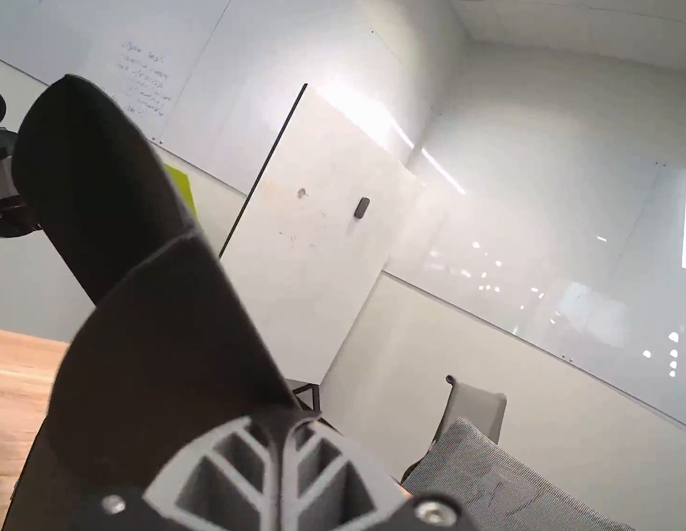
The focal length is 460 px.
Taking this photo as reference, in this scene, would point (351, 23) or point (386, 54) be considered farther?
point (386, 54)

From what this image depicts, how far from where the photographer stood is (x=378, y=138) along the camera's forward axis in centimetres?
298.8

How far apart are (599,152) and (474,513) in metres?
2.405

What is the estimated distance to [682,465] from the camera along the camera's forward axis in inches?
79.03

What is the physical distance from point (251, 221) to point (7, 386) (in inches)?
67.75

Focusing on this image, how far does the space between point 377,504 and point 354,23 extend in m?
2.847

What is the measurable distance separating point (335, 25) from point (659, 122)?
1.882 m

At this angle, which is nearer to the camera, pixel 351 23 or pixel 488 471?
pixel 488 471

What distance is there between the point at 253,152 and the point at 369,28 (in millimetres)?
1025

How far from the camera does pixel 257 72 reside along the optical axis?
2.227 m

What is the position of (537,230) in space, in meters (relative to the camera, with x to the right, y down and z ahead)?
(1.134, -0.206, 2.755)

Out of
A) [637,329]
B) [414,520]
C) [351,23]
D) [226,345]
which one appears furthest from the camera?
[351,23]

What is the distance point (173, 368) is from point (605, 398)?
8.689 feet

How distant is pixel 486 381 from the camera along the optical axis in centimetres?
264.5

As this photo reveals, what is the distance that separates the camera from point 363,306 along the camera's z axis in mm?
3221

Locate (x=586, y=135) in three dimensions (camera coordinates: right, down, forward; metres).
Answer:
(1.449, -0.767, 2.763)

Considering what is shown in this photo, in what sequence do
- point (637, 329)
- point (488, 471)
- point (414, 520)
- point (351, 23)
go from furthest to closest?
point (351, 23) > point (637, 329) > point (488, 471) > point (414, 520)

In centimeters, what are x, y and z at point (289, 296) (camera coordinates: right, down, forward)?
(-29.0, 16.3, 257.2)

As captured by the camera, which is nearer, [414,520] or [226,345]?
[414,520]

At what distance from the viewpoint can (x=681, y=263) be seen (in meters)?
2.298

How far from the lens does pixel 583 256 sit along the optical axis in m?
2.580

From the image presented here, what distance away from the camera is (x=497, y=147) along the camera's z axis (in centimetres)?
306.1

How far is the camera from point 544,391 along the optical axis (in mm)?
2466
